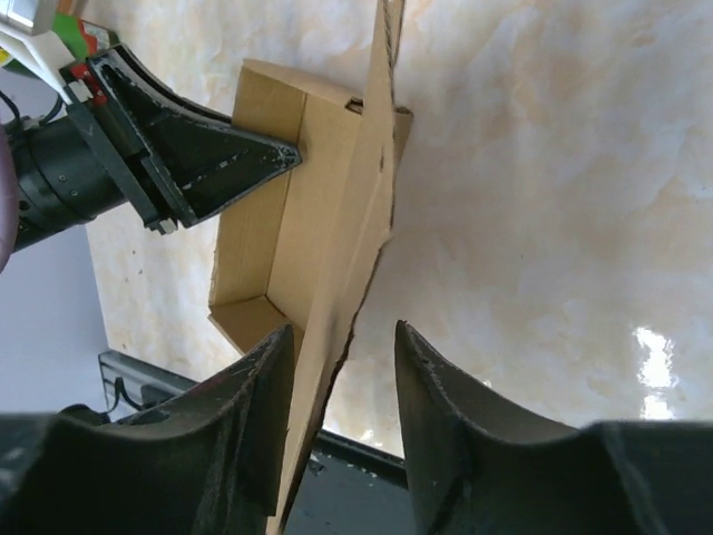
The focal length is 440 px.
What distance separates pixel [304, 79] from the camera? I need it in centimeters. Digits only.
24.5
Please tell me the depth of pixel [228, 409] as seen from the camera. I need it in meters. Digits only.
0.077
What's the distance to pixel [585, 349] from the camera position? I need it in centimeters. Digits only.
19.6
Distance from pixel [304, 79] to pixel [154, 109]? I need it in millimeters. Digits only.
83
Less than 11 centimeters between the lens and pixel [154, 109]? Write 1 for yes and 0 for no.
0
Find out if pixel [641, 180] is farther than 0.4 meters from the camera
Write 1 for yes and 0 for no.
0
